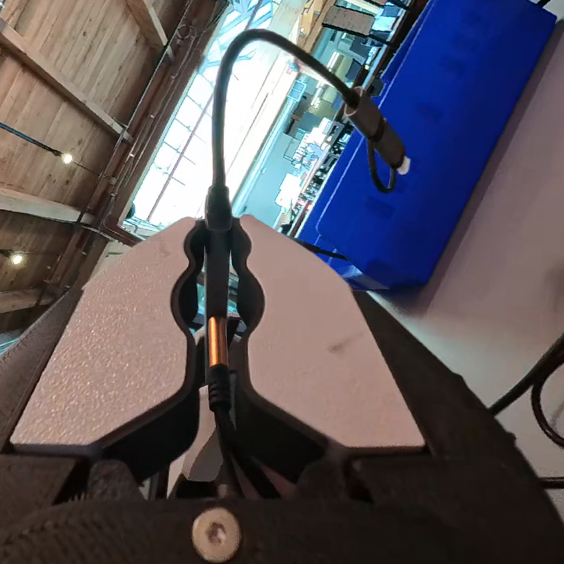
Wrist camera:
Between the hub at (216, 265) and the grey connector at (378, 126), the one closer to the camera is the hub.
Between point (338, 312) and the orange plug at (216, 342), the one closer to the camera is point (338, 312).
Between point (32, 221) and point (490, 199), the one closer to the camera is point (490, 199).
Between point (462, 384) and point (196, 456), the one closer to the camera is point (462, 384).
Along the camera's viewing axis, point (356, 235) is 13.9 inches out.
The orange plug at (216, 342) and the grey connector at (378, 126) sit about 4.2 inches from each other.
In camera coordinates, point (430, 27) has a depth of 14.2 inches.
